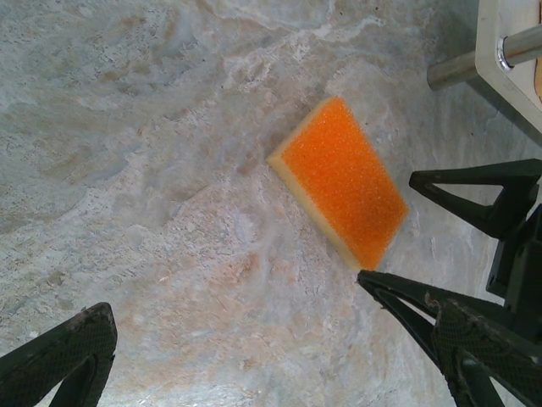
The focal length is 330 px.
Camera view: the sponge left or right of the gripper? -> Right.
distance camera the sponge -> 23.0 centimeters.
